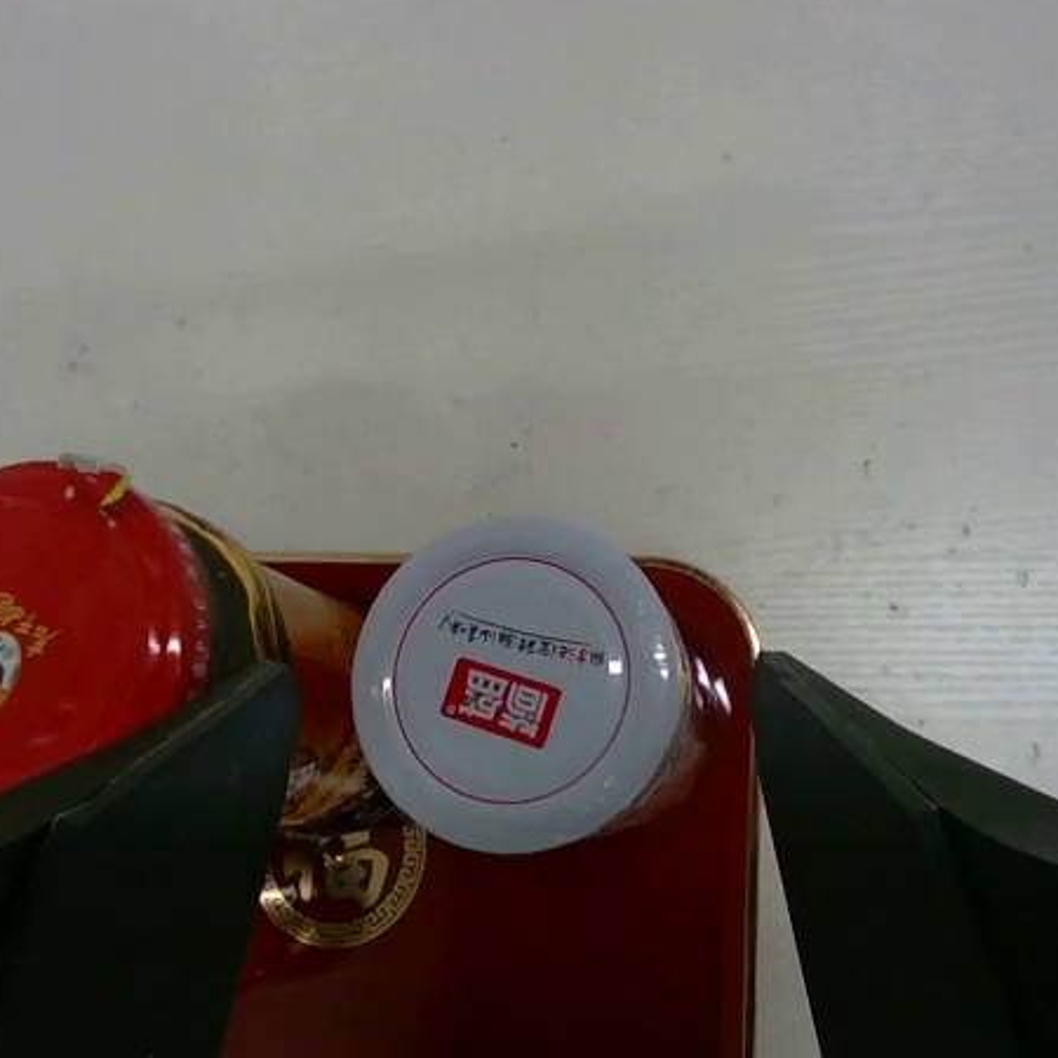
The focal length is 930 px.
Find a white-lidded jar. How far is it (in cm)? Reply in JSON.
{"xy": [525, 685], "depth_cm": 16.5}
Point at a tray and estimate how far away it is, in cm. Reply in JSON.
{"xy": [424, 974], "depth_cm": 25.0}
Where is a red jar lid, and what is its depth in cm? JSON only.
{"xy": [27, 626], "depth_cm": 14.4}
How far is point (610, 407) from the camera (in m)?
0.281
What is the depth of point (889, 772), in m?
0.094
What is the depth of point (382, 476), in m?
0.293
